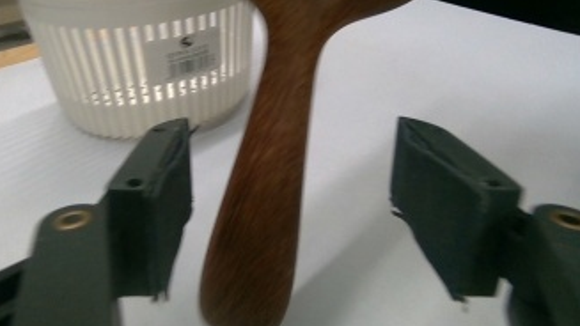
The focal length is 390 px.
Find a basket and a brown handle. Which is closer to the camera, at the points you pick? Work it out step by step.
Basket: pixel (137, 20), depth ≈ 20.9 cm
Brown handle: pixel (250, 261), depth ≈ 11.3 cm
Depths: 11.3 < 20.9
Answer: brown handle
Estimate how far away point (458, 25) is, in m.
0.45
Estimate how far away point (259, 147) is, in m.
0.12
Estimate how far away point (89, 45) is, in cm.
21.7
